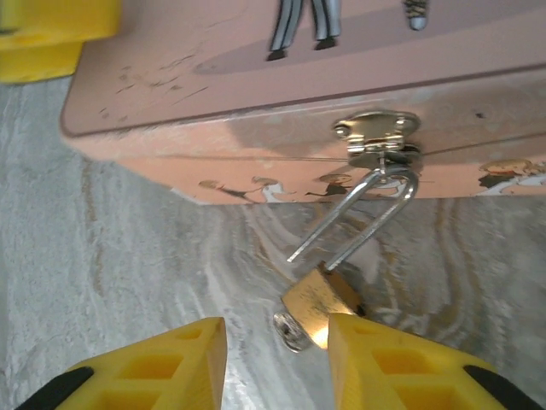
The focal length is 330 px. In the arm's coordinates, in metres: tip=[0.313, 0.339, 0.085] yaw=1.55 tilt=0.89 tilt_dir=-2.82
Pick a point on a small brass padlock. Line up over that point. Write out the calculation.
Small brass padlock: pixel (320, 295)
Going straight down, the gripper lands at: (325, 332)
Gap right in the picture ~ -0.001 m
Gap up in the picture ~ 0.015 m
Picture right, in the arm's axes = (cos(yaw), sin(yaw)) = (cos(1.55), sin(1.55)) = (0.021, 1.000)
Picture up, in the arm's axes = (-sin(yaw), cos(yaw)) = (-1.000, 0.021)
Move = gap right * picture right + gap up * picture up = -0.001 * (0.021, 1.000) + 0.015 * (-1.000, 0.021) = (-0.015, -0.001) m
New position = tip + move = (0.313, 0.339) + (-0.015, -0.001) = (0.298, 0.338) m
Length of the move = sqrt((-0.015)**2 + (-0.001)**2) = 0.015 m
Already lined up (within 0.02 m)? 0.015 < 0.02, so yes
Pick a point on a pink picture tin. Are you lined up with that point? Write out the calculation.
Pink picture tin: pixel (257, 77)
Going straight down, the gripper lands at: (325, 332)
Gap right in the picture ~ 0.005 m (measured in the arm's xy plane; from this camera angle, the point appears left of the landing spot)
Gap up in the picture ~ 0.068 m
Picture right, in the arm's axes = (cos(yaw), sin(yaw)) = (cos(1.55), sin(1.55)) = (0.021, 1.000)
Picture up, in the arm's axes = (-sin(yaw), cos(yaw)) = (-1.000, 0.021)
Move = gap right * picture right + gap up * picture up = 0.005 * (0.021, 1.000) + 0.068 * (-1.000, 0.021) = (-0.068, 0.006) m
New position = tip + move = (0.313, 0.339) + (-0.068, 0.006) = (0.245, 0.345) m
Length of the move = sqrt((-0.068)**2 + 0.006**2) = 0.068 m
Lined up (within 0.02 m)? 0.068 >= 0.02, so no
